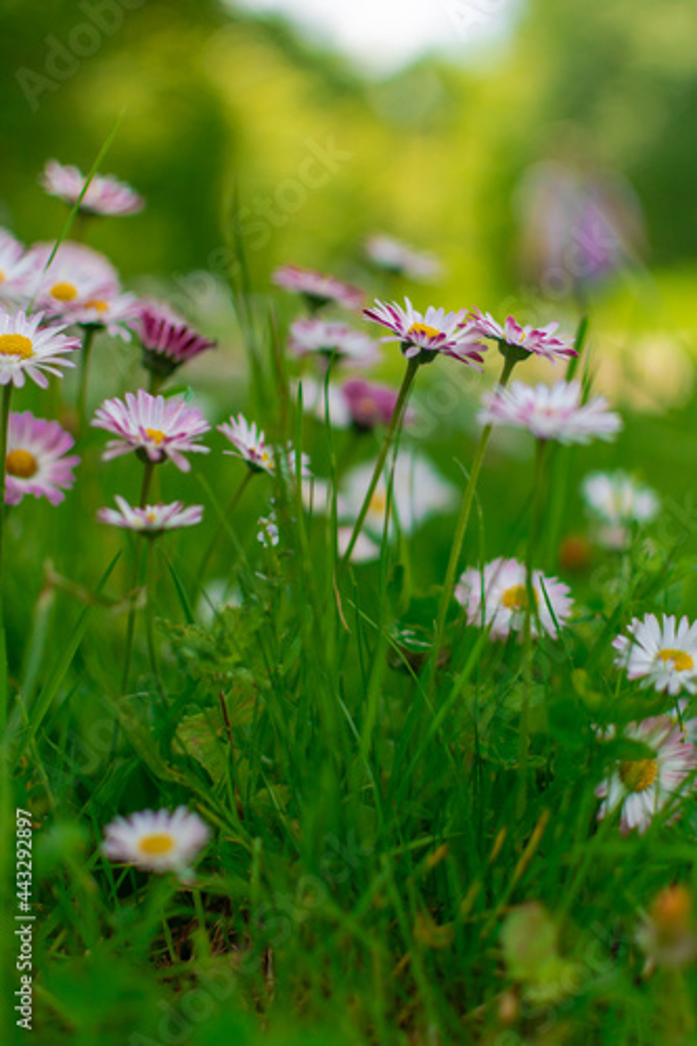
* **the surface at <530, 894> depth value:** 248 mm
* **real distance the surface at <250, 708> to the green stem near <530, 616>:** 56 mm
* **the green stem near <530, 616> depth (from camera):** 260 mm
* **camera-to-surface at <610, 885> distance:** 243 mm
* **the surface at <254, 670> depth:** 266 mm
